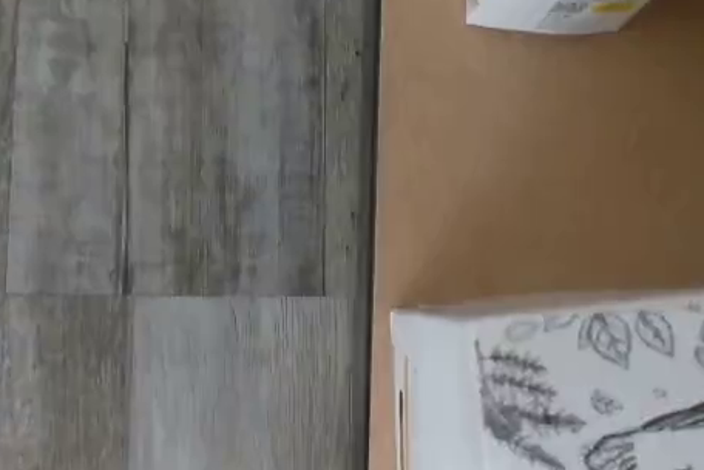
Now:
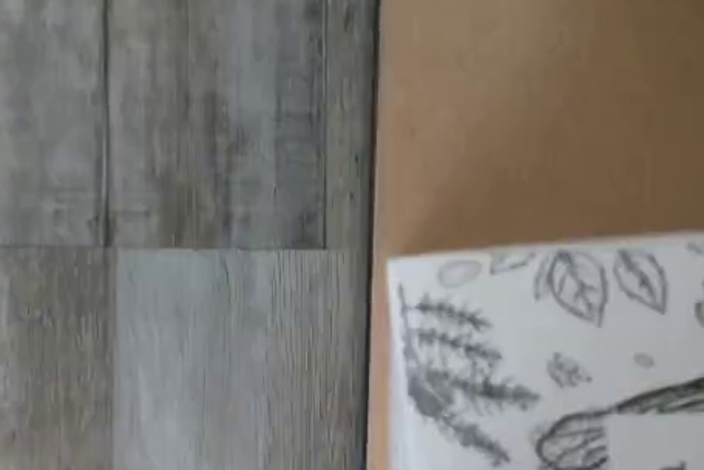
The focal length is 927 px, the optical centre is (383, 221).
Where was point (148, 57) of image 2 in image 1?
[165, 124]
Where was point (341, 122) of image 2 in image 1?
[339, 182]
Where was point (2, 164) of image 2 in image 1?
[30, 221]
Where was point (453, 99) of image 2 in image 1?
[443, 164]
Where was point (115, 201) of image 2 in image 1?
[133, 254]
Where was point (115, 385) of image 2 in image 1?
[131, 423]
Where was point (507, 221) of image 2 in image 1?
[491, 271]
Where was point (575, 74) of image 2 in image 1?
[548, 143]
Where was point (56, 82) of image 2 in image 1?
[80, 146]
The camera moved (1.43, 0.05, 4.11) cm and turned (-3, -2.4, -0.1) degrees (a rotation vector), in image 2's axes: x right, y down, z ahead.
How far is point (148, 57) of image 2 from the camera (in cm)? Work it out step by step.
Match in image 1: (165, 124)
Lens distortion: small
Corrected for the turn = (165, 124) rotated by (3, 2.4, 0.1) degrees = (204, 75)
Shift in x = 204 - 148 = 56 px
Pixels from centre = 204 - 383 = -179 px
Depth = (focal length * move right - pixels from centre * move ahead) / shift = (927 * 1.43 - (-179) * 4.11) / 56 = (1325.61 - (-735.69)) / 56 = 2061.3 / 56 = 36.8 cm
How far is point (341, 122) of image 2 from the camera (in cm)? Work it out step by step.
Match in image 1: (339, 182)
Lens distortion: small
Corrected for the turn = (339, 182) rotated by (3, 2.4, 0.1) degrees = (378, 133)
Shift in x = 378 - 341 = 37 px
Pixels from centre = 378 - 383 = -5 px
Depth = (focal length * move right - pixels from centre * move ahead) / shift = (927 * 1.43 - (-5) * 4.11) / 37 = (1325.61 - (-20.55)) / 37 = 1346.16 / 37 = 36.4 cm
